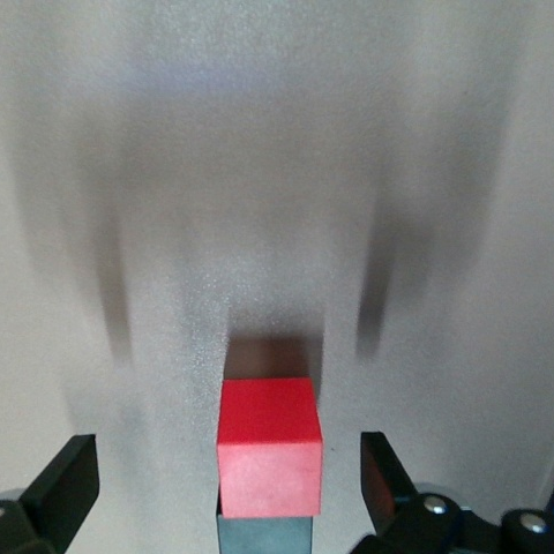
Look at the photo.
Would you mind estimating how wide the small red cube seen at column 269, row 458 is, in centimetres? To grasp the small red cube seen at column 269, row 458, the gripper must open about 3.4 centimetres.
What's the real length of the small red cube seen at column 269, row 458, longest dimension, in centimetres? Lengthwise, the small red cube seen at column 269, row 458 comes in at around 4.8 centimetres.
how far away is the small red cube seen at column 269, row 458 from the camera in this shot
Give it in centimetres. The small red cube seen at column 269, row 458 appears at a camera distance of 14.4 centimetres.
